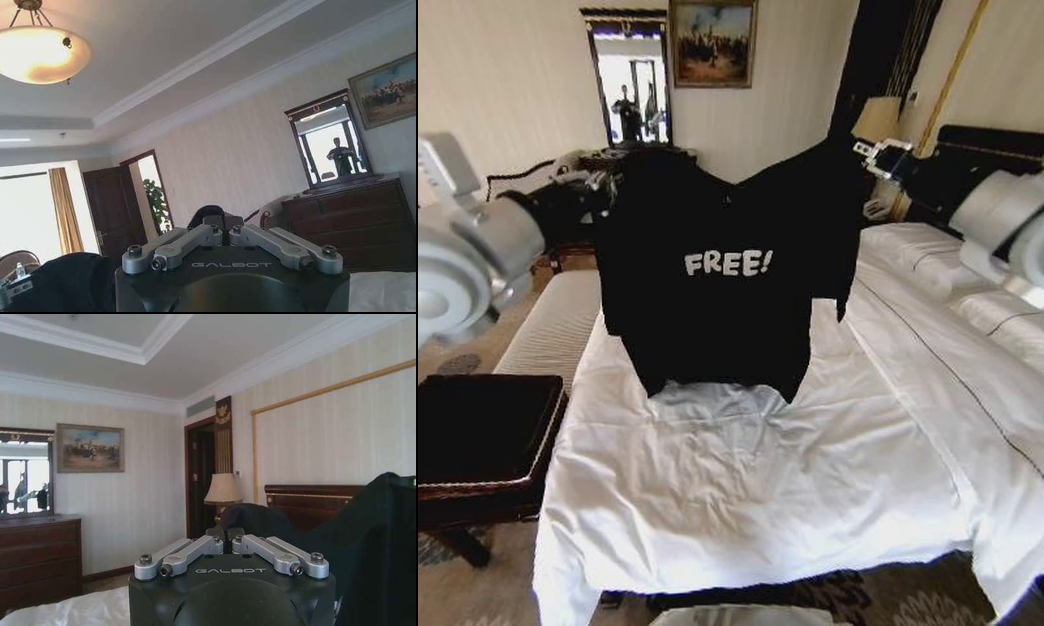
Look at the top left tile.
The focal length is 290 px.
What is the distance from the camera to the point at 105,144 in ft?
17.785

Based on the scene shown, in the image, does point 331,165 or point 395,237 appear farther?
point 331,165

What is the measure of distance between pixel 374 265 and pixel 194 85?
8.727 feet

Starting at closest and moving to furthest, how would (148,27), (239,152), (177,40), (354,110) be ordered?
1. (148,27)
2. (177,40)
3. (354,110)
4. (239,152)

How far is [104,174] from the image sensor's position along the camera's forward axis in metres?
4.976

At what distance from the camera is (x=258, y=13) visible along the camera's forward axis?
2.450 m

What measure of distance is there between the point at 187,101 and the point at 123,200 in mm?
2230

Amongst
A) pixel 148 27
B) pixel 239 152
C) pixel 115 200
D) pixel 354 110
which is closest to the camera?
pixel 148 27

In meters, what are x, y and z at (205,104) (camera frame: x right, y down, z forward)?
(-0.026, -0.743, 4.181)

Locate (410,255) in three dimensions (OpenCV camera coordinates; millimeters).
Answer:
(1808, 896, 2566)

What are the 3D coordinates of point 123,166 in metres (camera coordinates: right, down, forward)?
(-1.543, 0.196, 5.270)

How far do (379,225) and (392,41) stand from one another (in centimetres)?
184.5

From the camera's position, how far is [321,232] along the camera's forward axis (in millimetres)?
2976

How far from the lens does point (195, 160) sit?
4.373 metres

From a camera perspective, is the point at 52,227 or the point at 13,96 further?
the point at 52,227

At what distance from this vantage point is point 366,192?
2718 millimetres

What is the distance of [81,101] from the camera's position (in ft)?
11.010

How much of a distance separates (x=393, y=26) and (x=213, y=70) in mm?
1872

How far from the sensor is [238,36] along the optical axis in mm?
2712

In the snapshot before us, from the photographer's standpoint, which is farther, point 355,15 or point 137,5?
point 355,15

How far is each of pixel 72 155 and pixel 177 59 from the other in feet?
9.649

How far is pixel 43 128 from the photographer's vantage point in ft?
11.907

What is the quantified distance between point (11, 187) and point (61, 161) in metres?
0.800
